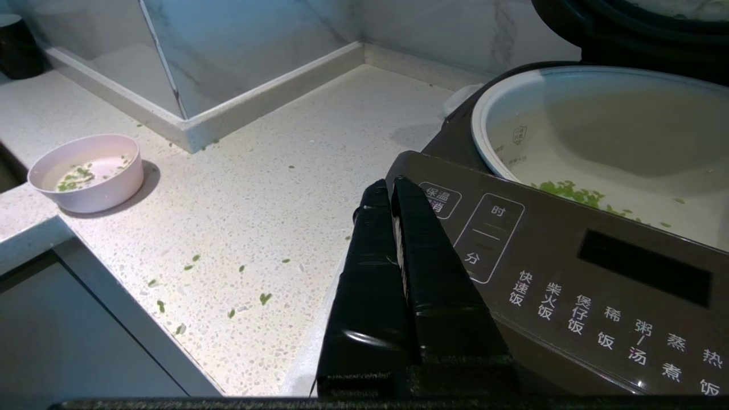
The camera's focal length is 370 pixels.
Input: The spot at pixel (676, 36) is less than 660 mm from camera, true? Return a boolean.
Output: true
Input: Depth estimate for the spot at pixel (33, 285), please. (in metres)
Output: 0.483 m
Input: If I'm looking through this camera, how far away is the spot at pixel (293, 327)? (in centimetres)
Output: 34.9 cm
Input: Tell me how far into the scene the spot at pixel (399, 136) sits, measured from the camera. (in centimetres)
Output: 57.9 cm
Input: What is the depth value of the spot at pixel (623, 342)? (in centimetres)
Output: 12.6 cm
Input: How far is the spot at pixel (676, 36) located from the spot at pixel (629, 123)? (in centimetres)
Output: 7.8 cm
